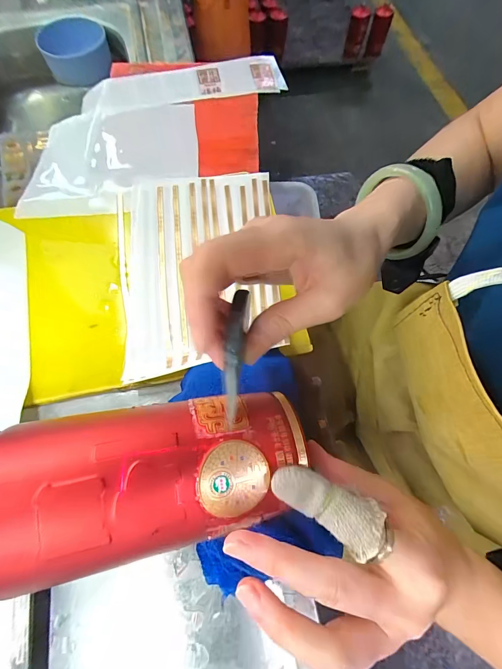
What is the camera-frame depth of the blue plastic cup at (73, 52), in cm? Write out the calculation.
Opposite edges: (39, 52), (110, 52)
True span parallel to the image plane: about 12.4 cm
Span in pixels = 110 - 39 = 71 px
Focal length: about 310 px
Depth = focal length * true span / span in pixels = 310 * 12.4 / 71 = 54.1 cm
